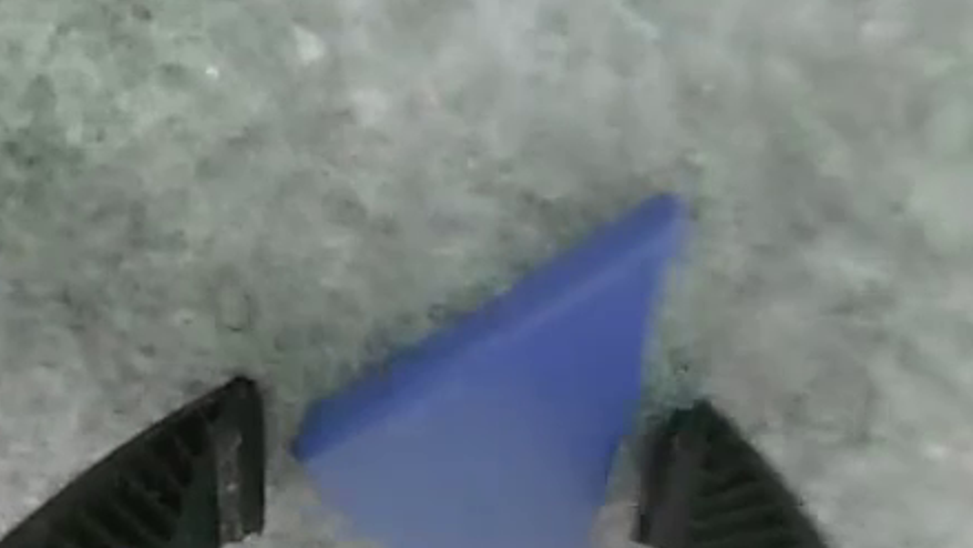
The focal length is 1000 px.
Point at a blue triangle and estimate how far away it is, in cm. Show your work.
Pixel: (466, 455)
Edges: (373, 375), (614, 451)
Size in pixels = √((614 - 373)² + (451 - 375)²) = 253 px
Actual size ≈ 2.9 cm
Depth = focal length · actual size / size in pixels = 1000 · 2.9 / 253 = 11.5 cm
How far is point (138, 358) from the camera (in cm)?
11.7
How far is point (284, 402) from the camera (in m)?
0.120
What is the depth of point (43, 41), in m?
0.102
